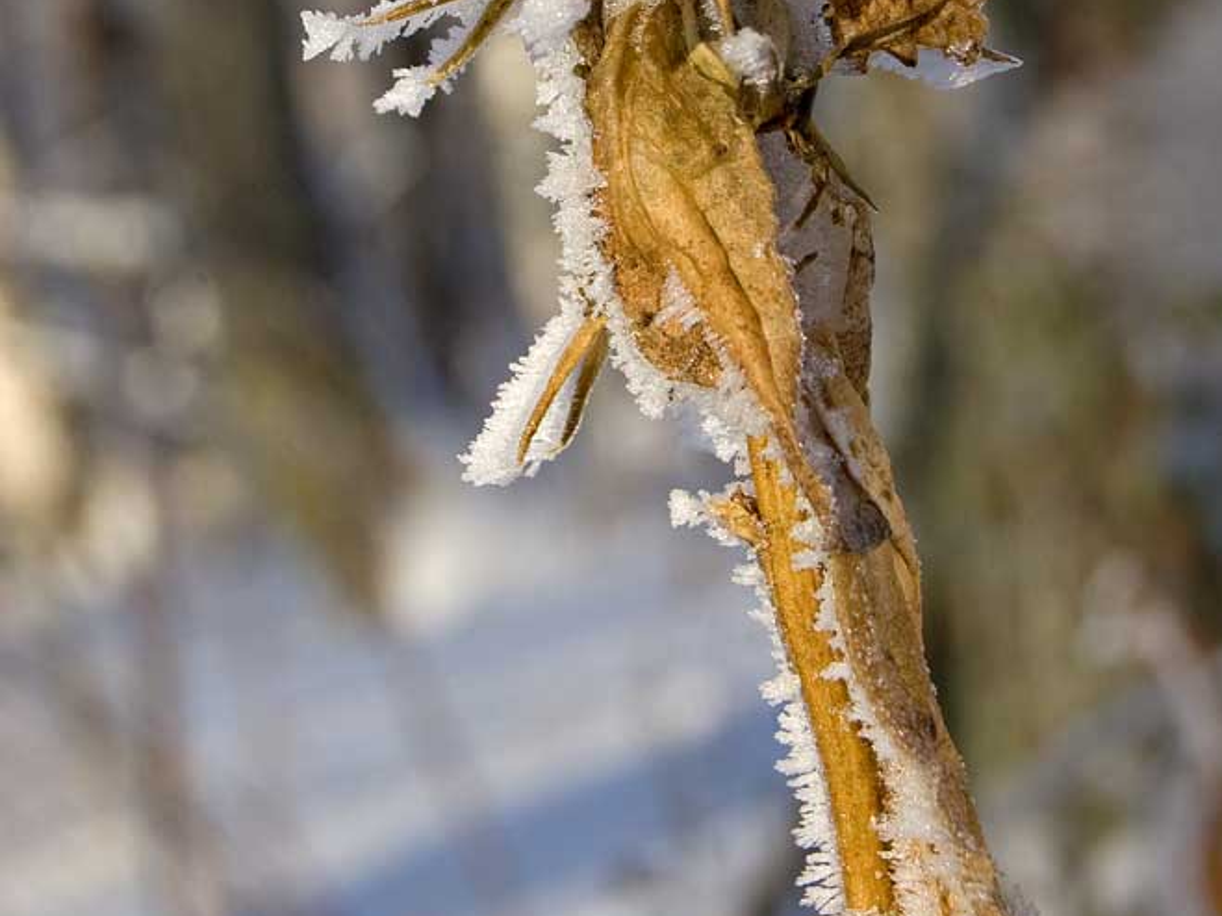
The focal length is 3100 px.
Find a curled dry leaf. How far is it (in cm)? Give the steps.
Location: (692, 219)
Edges: (625, 15), (813, 486)
Size in the image = sqrt((813 - 625)**2 + (486 - 15)**2) = 507 px
Physical size ~ 3.3 cm
Depth = focal length * physical size / size in the image = 3100 * 3.3 / 507 = 20.2 cm
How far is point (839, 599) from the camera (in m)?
0.197
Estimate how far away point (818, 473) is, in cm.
19.9
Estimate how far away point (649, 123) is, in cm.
20.1
